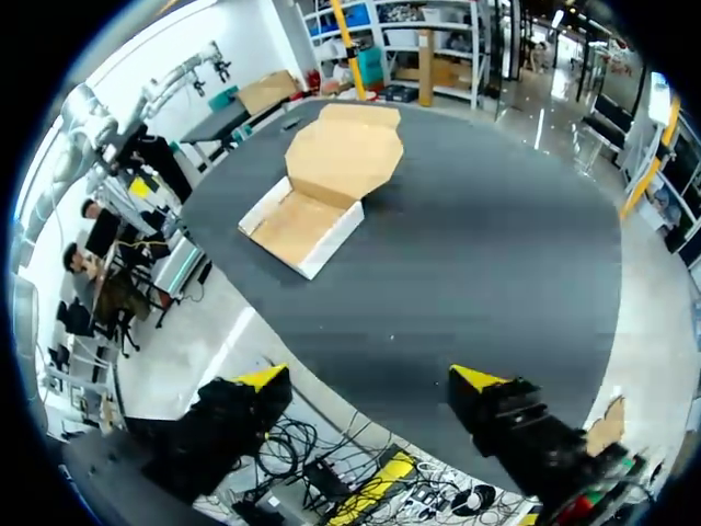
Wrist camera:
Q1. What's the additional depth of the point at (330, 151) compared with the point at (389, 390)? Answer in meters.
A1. 0.107m

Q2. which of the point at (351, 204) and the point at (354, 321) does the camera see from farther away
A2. the point at (351, 204)

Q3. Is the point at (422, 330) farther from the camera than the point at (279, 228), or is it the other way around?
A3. the point at (279, 228)

